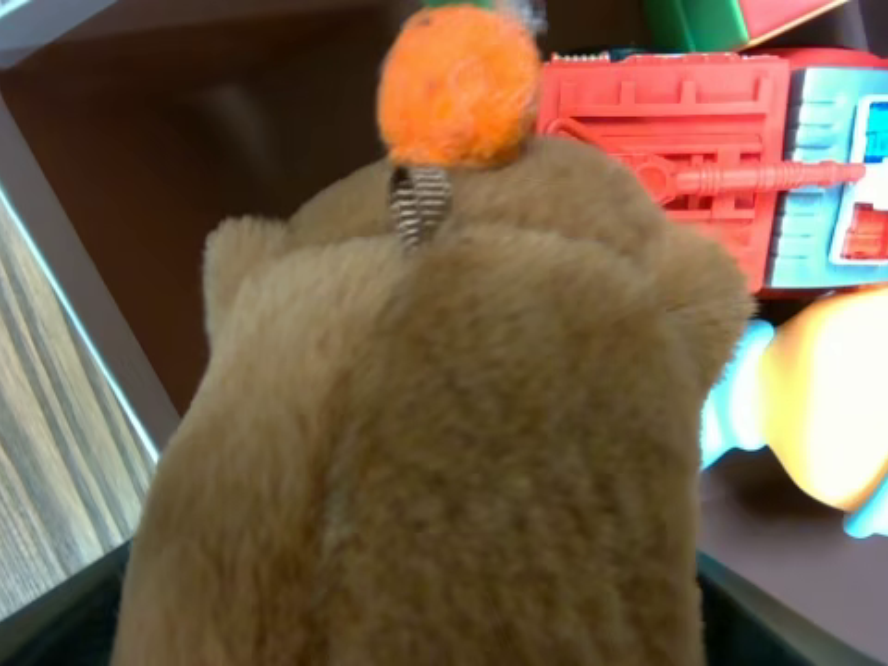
Operator: Working up from the photo's lower edge, would the orange ball located at 456,111 be met later than the brown plush located at 422,502?
Robot: yes
Operator: If you read the image row by row starting at the top edge, which of the orange ball located at 456,111 or the brown plush located at 422,502 comes up first?
Robot: the orange ball
